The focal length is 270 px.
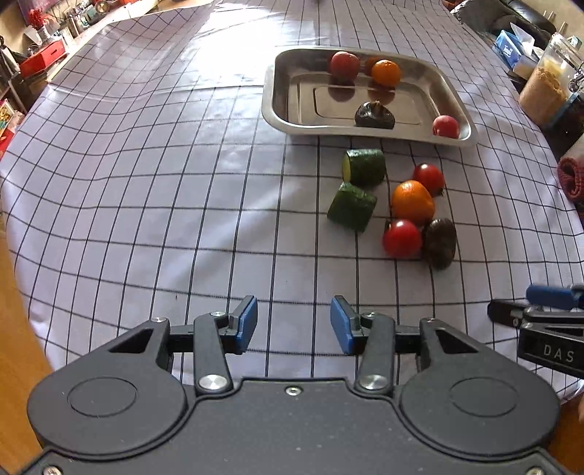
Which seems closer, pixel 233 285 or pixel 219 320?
pixel 219 320

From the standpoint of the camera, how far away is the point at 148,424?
0.04 m

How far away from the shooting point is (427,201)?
220 millimetres

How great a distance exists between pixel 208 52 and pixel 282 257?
394 mm

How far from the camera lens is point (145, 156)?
28.1 centimetres

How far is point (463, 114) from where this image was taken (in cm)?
27.3

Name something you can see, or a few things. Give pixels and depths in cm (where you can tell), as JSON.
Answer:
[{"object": "steel tray", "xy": [277, 110], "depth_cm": 27.5}, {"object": "small red fruit", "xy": [445, 126], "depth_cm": 26.2}, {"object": "checked cloth", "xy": [146, 164], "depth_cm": 27.5}, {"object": "dark fruit", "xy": [440, 243], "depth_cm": 21.1}, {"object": "blue box", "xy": [509, 46]}]

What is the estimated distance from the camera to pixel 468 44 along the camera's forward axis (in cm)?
43.2

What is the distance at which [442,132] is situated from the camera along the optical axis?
0.872 ft

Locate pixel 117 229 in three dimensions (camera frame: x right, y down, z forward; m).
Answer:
(-0.188, -0.010, 0.243)

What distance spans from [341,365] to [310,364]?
2.4 cm

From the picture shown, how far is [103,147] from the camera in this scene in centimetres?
29.5

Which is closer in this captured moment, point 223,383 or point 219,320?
point 223,383

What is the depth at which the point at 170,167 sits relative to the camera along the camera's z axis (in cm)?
27.2

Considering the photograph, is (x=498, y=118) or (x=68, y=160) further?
(x=498, y=118)

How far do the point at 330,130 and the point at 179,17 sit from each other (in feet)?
1.88

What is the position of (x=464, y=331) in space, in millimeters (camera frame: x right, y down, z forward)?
(155, 85, 205)

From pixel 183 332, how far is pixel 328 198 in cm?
19.3
